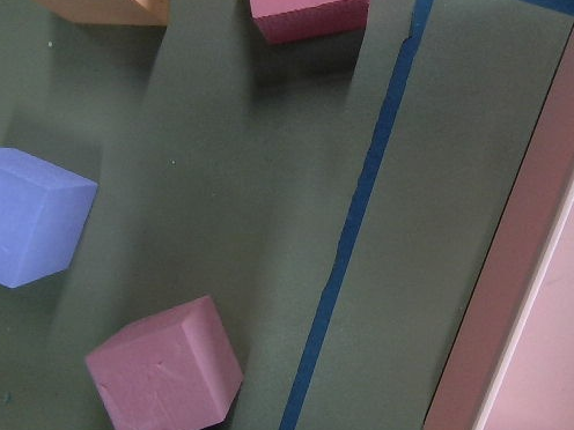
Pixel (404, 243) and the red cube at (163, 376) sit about 0.159 metres from each other.
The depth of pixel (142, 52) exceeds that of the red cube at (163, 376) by 0.044 metres.
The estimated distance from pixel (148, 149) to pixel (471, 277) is 0.216 metres.
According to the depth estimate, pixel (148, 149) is 0.340 metres from the camera.
